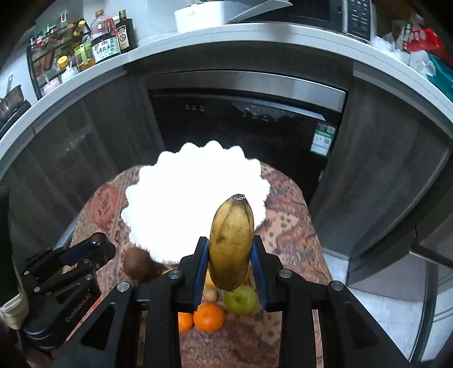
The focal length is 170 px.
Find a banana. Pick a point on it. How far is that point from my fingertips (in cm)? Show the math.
Where the fingertips would meet: at (230, 243), depth ~ 12.9 cm
Banana: at (233, 226), depth ~ 9.5 cm
Ahead = object depth - fingertip depth = 9.5 - 12.9 = -3.4 cm
Right of the fingertips ~ 0.2 cm
Down from the fingertips ~ -1.9 cm
Distance = sqrt(ahead**2 + right**2 + down**2) = sqrt((-3.4)**2 + 0.2**2 + (-1.9)**2) = 3.9 cm
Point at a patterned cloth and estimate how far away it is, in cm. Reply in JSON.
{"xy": [247, 340], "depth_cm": 20.0}
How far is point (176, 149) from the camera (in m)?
0.663
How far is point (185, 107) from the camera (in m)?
0.482
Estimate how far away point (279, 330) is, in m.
0.205
